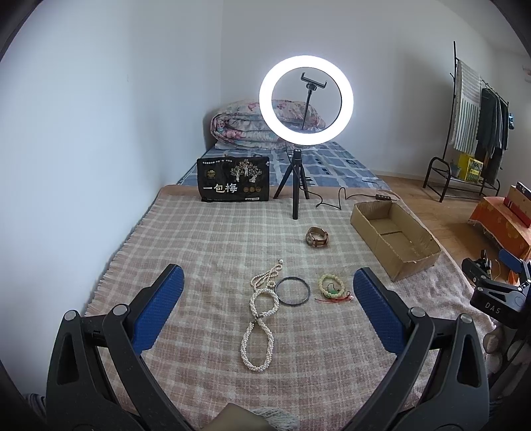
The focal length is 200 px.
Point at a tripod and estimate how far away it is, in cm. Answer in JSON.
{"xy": [295, 166], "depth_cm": 59.7}
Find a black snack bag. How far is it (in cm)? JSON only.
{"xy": [224, 178], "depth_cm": 64.3}
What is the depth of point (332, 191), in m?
0.759
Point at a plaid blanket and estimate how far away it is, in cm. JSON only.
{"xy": [331, 359], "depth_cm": 25.1}
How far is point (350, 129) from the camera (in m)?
1.681
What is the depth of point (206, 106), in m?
1.197
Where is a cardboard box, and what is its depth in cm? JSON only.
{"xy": [402, 246], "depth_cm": 47.8}
